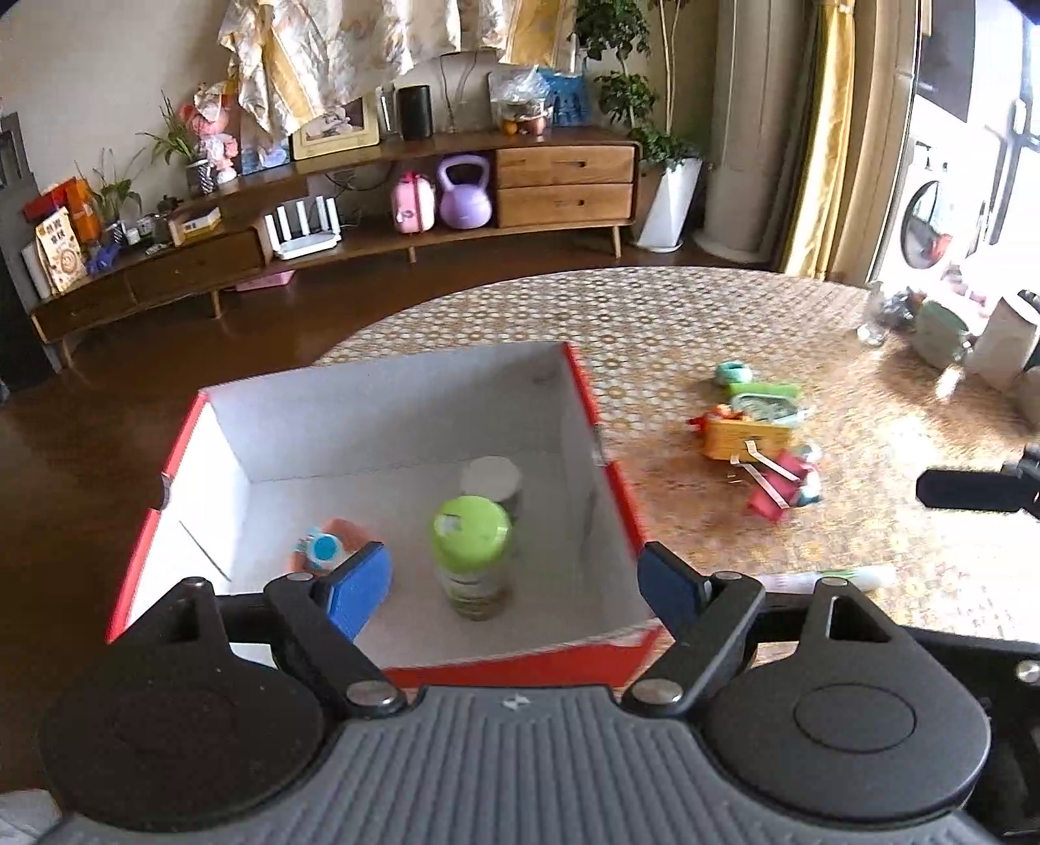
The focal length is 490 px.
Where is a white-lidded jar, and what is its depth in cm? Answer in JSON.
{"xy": [492, 478], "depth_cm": 29.2}
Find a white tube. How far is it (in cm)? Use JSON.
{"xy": [869, 578], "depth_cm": 27.3}
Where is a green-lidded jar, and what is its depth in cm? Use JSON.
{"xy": [472, 550], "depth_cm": 24.2}
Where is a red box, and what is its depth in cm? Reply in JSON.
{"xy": [600, 449], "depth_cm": 26.8}
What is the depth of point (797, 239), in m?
1.484
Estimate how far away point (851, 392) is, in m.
0.454
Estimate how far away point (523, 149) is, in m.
1.408
